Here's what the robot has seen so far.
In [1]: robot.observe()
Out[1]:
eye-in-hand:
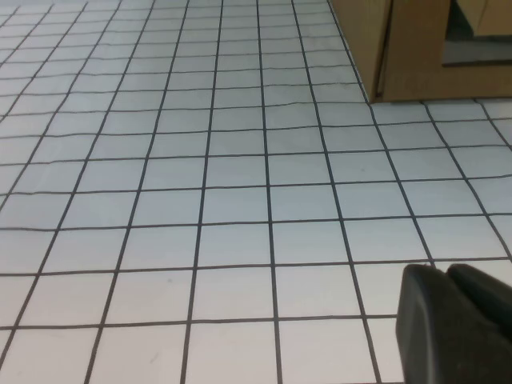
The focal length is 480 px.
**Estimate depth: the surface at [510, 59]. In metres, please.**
About 0.417 meters

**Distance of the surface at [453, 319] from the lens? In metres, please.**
About 0.089 meters

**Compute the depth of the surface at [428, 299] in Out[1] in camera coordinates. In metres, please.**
About 0.097 meters

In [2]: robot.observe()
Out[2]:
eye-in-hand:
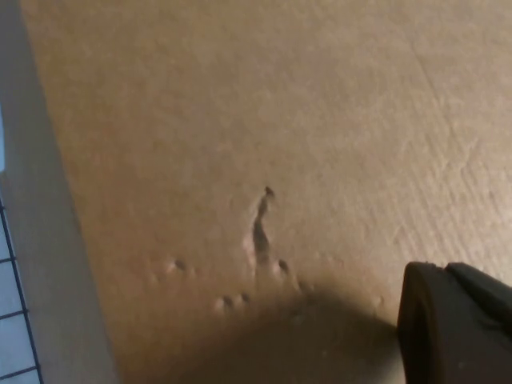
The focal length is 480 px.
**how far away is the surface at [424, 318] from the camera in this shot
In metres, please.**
About 0.096 meters

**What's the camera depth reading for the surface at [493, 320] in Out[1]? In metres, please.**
About 0.090 meters

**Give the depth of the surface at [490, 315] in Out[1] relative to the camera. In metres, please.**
About 0.092 meters

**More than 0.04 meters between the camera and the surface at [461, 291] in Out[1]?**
Yes

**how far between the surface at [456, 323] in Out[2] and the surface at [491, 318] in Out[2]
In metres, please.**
About 0.008 meters

